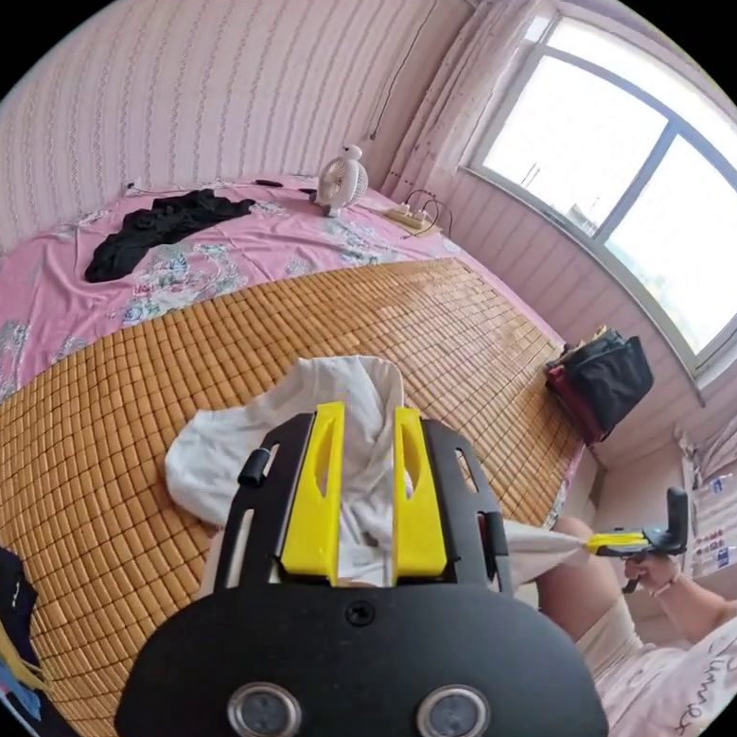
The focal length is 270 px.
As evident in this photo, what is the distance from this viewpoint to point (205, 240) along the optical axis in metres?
0.87

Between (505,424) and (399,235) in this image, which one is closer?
(505,424)

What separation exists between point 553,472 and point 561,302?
1678 millimetres

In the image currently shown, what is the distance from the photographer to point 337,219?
50.48 inches

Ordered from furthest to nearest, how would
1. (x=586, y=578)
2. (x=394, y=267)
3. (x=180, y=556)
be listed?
1. (x=394, y=267)
2. (x=586, y=578)
3. (x=180, y=556)

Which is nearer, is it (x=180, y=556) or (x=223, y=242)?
(x=180, y=556)

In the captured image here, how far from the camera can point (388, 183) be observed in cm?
225.2

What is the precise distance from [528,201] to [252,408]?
2.43 m

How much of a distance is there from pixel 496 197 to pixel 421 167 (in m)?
0.71

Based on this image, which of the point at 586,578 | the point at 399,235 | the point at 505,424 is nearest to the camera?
the point at 586,578

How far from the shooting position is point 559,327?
179.3cm

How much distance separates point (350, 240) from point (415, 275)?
336mm

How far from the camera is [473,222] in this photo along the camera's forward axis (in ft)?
6.85

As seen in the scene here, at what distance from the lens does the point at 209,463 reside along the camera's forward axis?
0.40 m

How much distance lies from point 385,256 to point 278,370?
30.97 inches

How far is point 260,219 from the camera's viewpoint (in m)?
1.08

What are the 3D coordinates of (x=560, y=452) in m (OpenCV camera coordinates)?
(0.607, 0.246, 0.683)

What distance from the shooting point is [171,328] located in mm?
567

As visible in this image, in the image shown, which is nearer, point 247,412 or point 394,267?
point 247,412

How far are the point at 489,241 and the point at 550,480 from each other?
6.821ft

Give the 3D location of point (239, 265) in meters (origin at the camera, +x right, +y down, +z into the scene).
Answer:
(-0.423, -0.351, 0.806)

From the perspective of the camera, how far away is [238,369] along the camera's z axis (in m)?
0.55

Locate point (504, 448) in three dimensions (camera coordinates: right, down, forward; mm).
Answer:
(356, 201, 622)
